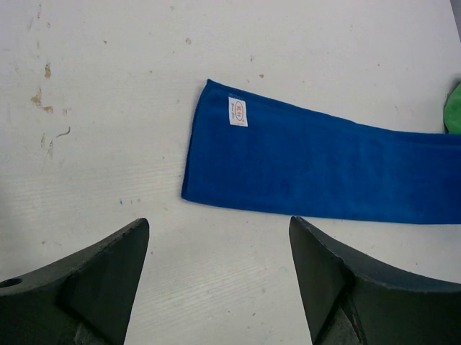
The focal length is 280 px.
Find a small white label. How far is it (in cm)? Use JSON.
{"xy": [238, 106], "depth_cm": 36.5}
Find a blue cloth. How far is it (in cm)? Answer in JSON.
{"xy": [301, 162], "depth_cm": 38.8}
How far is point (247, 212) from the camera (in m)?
0.35
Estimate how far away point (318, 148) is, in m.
0.41
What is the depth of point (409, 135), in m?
0.50
